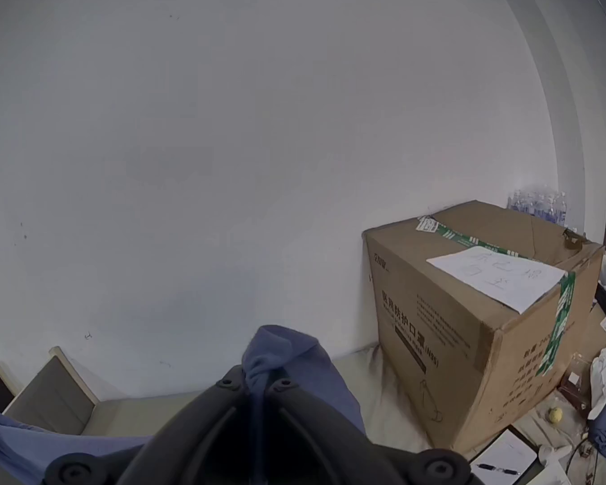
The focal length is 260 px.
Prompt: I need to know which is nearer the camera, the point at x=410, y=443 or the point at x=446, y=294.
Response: point at x=446, y=294

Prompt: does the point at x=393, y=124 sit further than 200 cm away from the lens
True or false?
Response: false

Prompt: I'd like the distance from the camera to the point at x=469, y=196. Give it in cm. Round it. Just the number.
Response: 92

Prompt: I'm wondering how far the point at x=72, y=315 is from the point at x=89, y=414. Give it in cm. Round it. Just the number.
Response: 57

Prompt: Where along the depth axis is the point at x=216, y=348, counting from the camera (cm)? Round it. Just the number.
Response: 92

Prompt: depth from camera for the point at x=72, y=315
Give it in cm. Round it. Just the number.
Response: 78

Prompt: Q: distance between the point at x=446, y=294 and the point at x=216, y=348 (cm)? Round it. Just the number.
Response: 85

